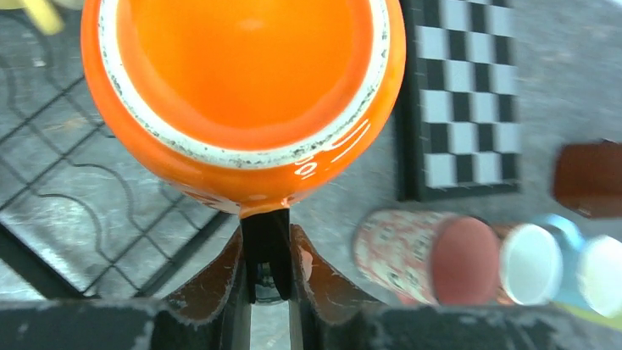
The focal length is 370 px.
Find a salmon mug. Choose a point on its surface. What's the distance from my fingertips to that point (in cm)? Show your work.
Where the fingertips would meet: at (270, 232), depth: about 14.9 cm
Salmon mug: at (243, 73), depth: about 9.8 cm
Ahead = object depth - fingertip depth = 9.8 - 14.9 = -5.1 cm
Right of the fingertips: about -0.6 cm
Down from the fingertips: about -4.9 cm
Distance = sqrt(ahead^2 + right^2 + down^2) = sqrt((-5.1)^2 + (-0.6)^2 + (-4.9)^2) = 7.1 cm
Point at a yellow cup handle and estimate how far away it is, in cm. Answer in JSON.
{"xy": [41, 11], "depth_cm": 24.6}
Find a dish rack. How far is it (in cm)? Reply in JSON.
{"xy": [23, 166], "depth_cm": 28.8}
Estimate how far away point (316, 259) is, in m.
0.104
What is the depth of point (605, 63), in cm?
57.1
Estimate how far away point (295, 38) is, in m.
0.099
